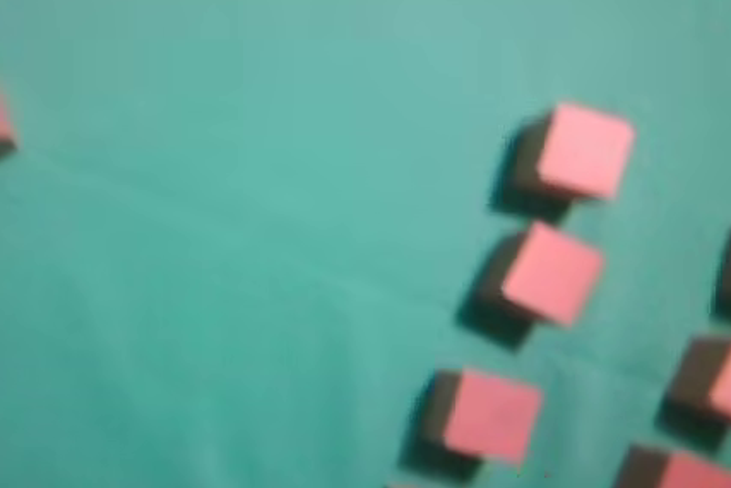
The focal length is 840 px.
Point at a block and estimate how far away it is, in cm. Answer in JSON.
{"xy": [480, 416], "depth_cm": 30.9}
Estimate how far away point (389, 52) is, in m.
0.337
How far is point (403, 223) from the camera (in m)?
0.336
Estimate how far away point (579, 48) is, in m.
0.346
